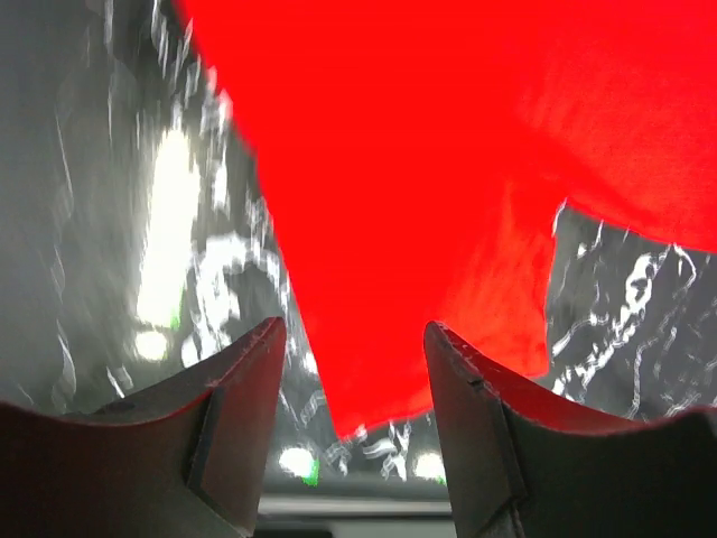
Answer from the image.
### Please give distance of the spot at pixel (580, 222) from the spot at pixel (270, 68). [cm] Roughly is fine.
22 cm.

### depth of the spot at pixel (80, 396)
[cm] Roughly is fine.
26 cm.

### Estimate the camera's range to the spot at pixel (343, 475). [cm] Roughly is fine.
32 cm.

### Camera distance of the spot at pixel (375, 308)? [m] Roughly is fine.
0.28 m.

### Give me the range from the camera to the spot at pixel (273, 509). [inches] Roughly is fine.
12 in.

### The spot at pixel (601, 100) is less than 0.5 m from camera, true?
Yep.

